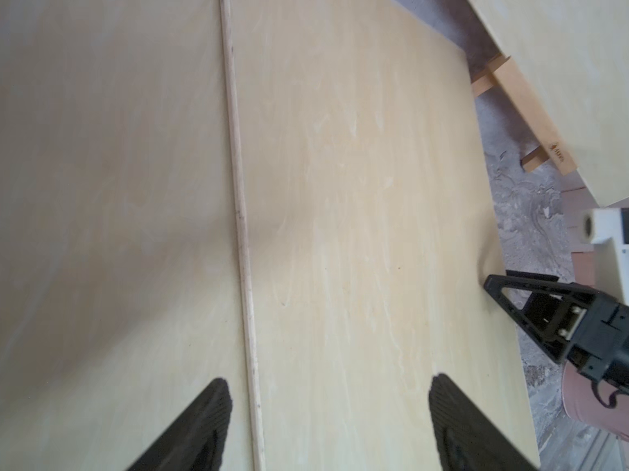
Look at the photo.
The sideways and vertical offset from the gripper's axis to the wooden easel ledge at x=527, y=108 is 23.1 centimeters to the right and 6.3 centimeters up.
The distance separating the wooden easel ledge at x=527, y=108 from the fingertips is 37.4 centimeters.
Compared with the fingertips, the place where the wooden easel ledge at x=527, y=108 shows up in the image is higher.
